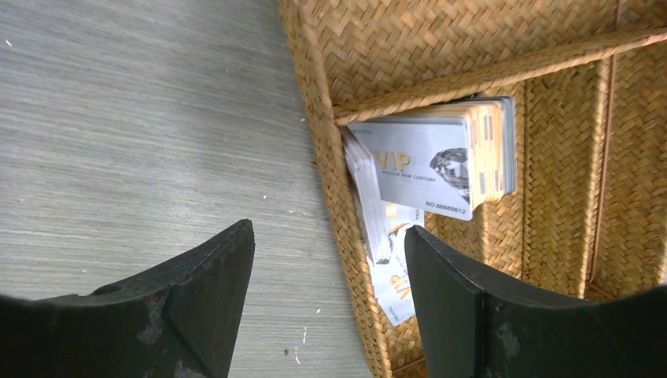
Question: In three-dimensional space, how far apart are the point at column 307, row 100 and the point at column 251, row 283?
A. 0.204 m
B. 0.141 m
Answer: B. 0.141 m

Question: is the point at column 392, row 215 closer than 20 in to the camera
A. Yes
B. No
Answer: A. Yes

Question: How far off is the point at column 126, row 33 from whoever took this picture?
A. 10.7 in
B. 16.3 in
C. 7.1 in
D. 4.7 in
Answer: C. 7.1 in

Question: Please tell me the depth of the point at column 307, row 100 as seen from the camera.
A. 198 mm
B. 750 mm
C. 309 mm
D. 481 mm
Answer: A. 198 mm

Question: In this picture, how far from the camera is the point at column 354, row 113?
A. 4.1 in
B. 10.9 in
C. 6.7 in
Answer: C. 6.7 in

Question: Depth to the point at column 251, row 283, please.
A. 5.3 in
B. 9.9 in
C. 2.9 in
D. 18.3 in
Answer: B. 9.9 in

